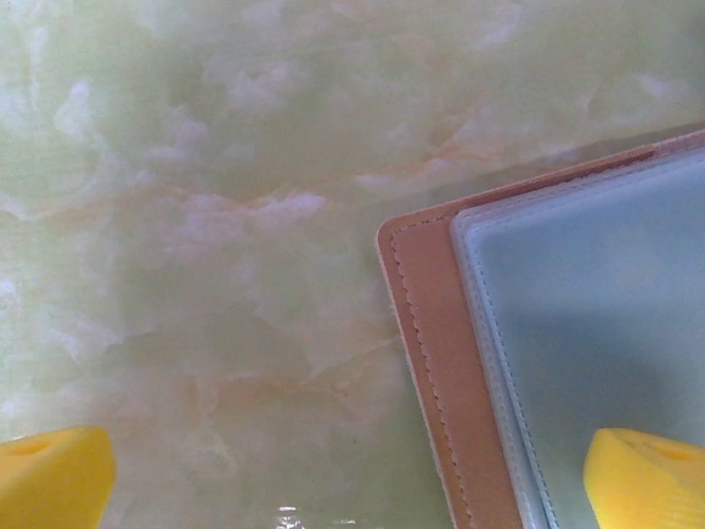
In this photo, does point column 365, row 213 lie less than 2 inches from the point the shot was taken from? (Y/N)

N

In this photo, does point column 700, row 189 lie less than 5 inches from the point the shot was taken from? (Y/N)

Y

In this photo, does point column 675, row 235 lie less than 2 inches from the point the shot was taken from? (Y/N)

N

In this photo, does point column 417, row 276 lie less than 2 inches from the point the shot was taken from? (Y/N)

N

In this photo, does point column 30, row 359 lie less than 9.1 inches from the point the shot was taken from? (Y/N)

Y

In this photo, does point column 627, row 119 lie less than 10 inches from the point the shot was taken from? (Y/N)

Y

